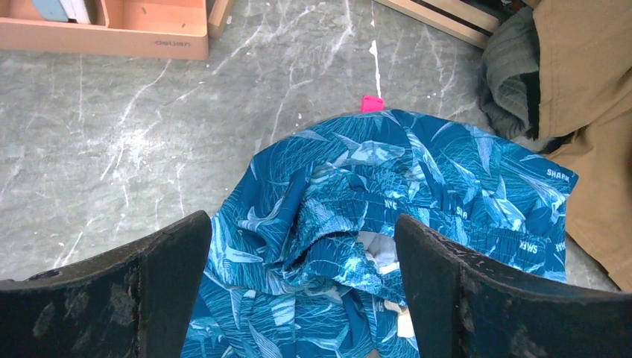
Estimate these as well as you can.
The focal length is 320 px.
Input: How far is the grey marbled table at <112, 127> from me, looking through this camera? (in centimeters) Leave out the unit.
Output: 30.4
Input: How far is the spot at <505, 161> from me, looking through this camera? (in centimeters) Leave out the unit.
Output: 38.0
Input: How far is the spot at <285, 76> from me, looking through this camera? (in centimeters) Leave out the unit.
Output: 36.1
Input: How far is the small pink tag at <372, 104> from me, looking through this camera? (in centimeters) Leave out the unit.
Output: 37.8
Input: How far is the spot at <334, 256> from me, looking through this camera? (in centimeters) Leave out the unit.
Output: 23.3
